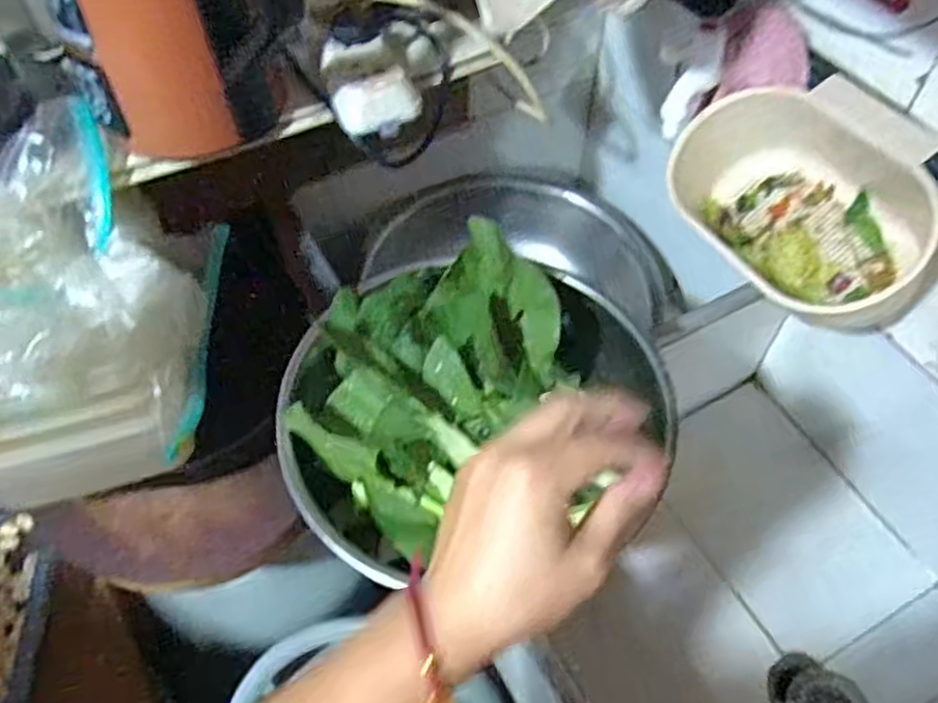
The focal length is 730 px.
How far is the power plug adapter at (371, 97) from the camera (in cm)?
56.9
